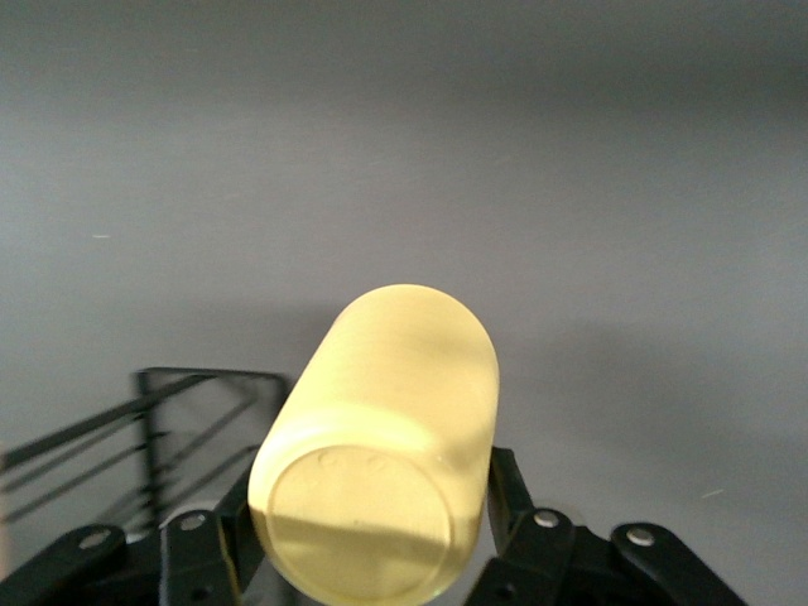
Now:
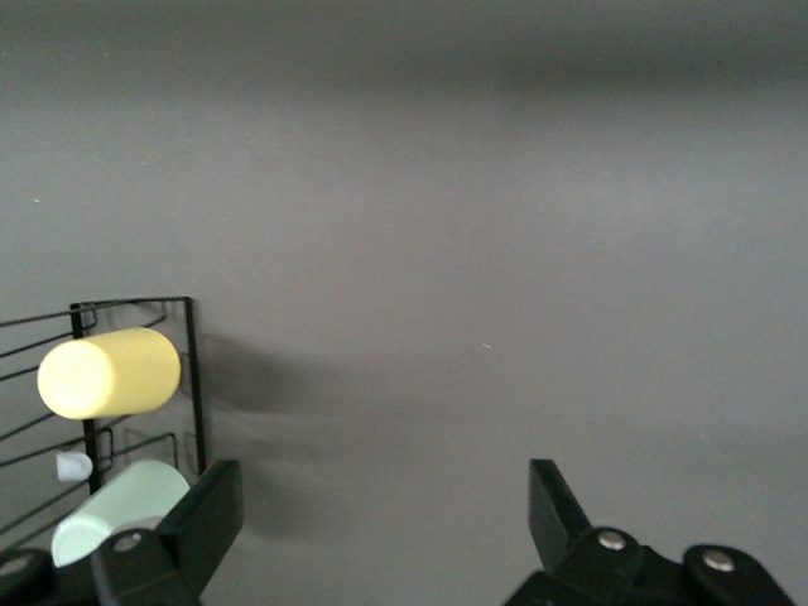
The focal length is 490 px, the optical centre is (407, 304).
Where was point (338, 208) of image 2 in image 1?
[501, 271]
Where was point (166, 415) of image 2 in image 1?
hidden
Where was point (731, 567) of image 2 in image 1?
on the gripper
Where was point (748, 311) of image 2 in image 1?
out of view
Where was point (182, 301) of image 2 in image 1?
[276, 379]
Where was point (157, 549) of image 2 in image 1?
on the gripper
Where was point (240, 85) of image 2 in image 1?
[368, 90]
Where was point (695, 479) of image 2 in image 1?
out of view
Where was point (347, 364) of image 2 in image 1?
hidden
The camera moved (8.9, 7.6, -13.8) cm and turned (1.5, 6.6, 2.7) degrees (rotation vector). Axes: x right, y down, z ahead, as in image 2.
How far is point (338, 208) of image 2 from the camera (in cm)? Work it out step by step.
Same point in image 1: (501, 271)
Lens distortion: small
Without the rotation = (501, 271) rotated by (-1.5, -6.6, -2.7) degrees = (442, 281)
Shift in x = 442 − 338 = 104 px
Pixels from centre = 442 − 407 = 35 px
Depth = (focal length × move right − pixels from centre × move ahead) ÷ shift = (490 × 8.9 − 35 × (-13.8)) ÷ 104 = (4361 − (-483)) ÷ 104 = 4844 ÷ 104 = 46.6 cm
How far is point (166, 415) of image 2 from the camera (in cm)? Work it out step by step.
Same point in image 1: hidden, so can't triangulate
Depth by eye ≈ 51.7 cm
